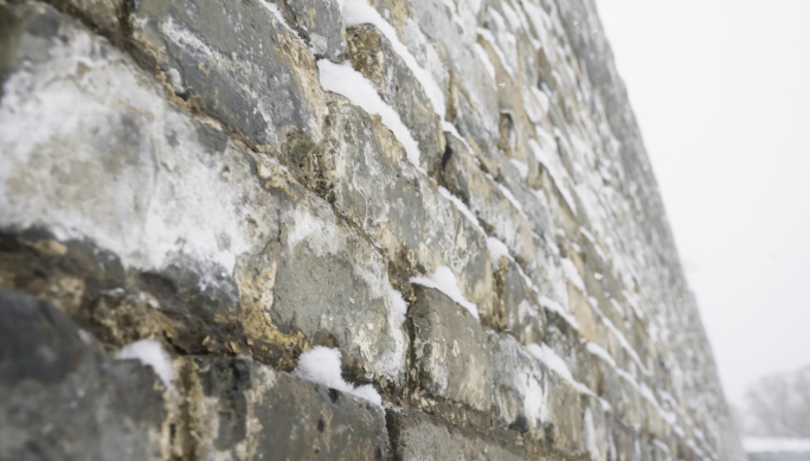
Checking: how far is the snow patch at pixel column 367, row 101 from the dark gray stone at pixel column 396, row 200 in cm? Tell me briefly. ~13.0 cm
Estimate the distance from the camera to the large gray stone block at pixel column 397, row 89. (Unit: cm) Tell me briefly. About 93.0 cm from the camera.
